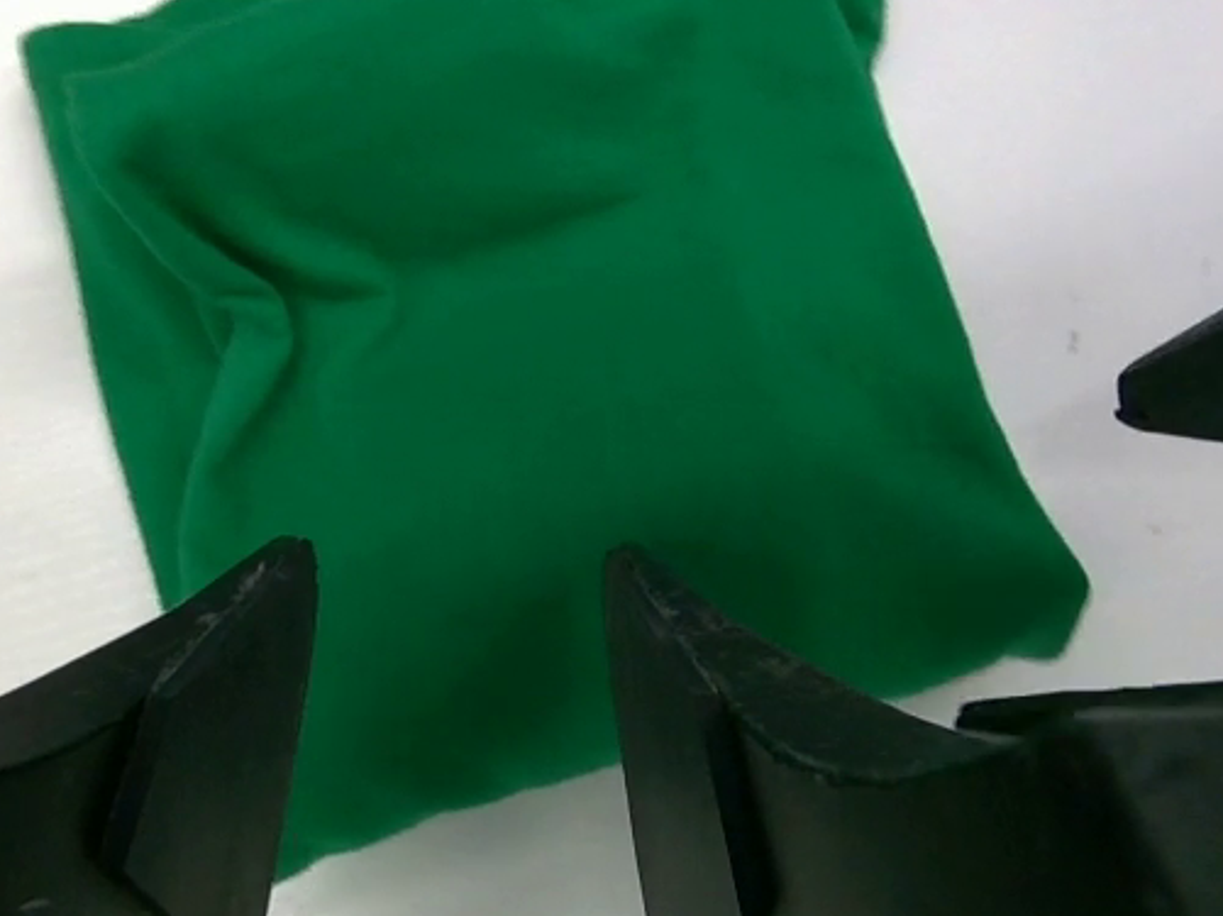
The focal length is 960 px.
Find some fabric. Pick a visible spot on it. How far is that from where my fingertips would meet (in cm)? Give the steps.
Where the fingertips would meet: pixel (457, 560), depth ≈ 14.9 cm
Fabric: pixel (506, 257), depth ≈ 19.5 cm
Forward = object depth - fingertip depth = 19.5 - 14.9 = 4.6 cm
Right of the fingertips ≈ 0.8 cm
Down from the fingertips ≈ -5.7 cm
Distance = √(forward² + right² + down²) = √(4.6² + 0.8² + (-5.7)²) = 7.4 cm
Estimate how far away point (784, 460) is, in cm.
18.3
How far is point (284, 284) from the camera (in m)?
0.193
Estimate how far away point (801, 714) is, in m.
0.079
